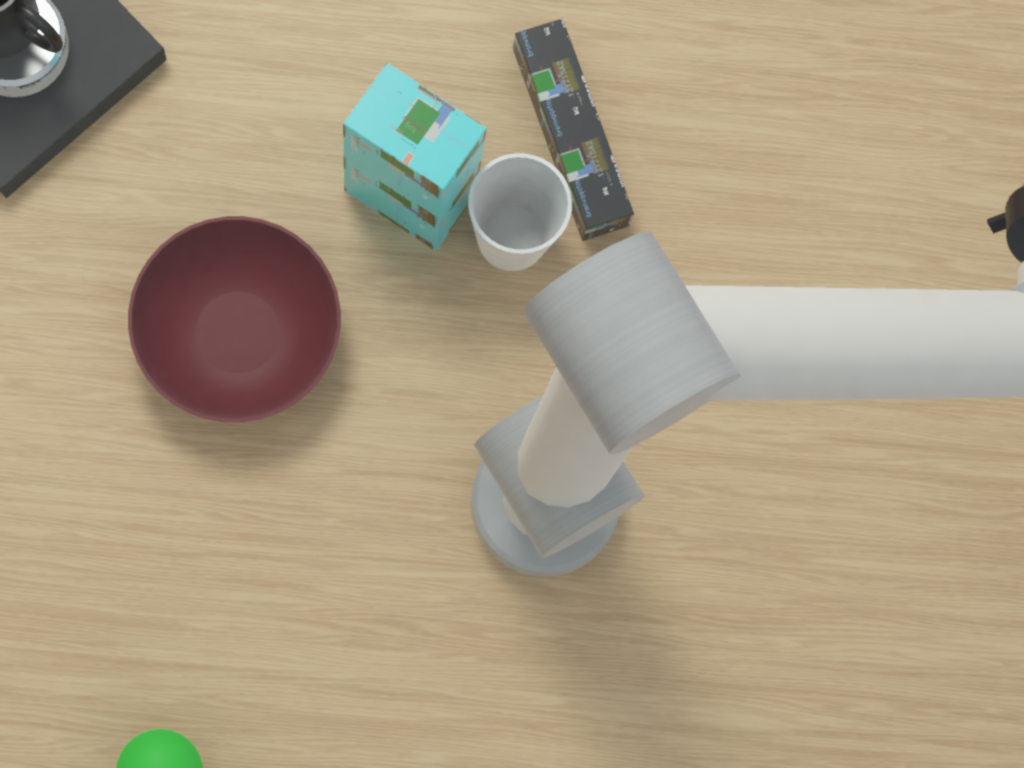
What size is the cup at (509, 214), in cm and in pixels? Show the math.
Actual size ≈ 8.6 cm
Edges: (480, 247), (553, 166)
Size in pixels = √((553 − 480)² + (247 − 166)²) = 109 px
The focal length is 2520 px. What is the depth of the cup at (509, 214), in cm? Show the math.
Distance from the camera = focal length × actual size ÷ size in pixels = 2520 × 8.6 ÷ 109 = 198.8 cm
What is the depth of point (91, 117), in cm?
205.1
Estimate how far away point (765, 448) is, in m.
2.047
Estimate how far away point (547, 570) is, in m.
1.984
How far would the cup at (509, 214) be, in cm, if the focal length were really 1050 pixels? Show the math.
Distance from the camera = focal length × actual size ÷ size in pixels = 1050 × 8.6 ÷ 109 = 82.8 cm
